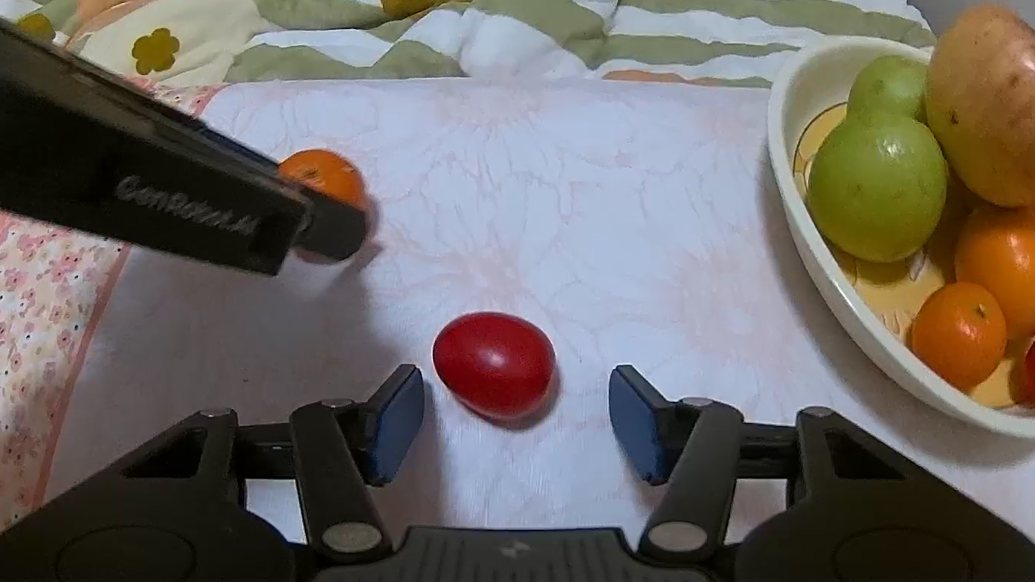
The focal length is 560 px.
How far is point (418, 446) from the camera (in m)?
0.157
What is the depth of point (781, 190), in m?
0.168
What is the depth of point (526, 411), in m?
0.152
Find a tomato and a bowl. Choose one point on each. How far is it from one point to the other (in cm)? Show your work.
Tomato: at (494, 366), depth ≈ 14.9 cm
Bowl: at (795, 204), depth ≈ 16.3 cm
Offset across the image ≈ 10.7 cm
Depth offset = 16.3 - 14.9 = 1.4 cm
Straight-line distance = √(offset across the image² + depth offset²) = √(10.7² + 1.4²) = 10.8 cm
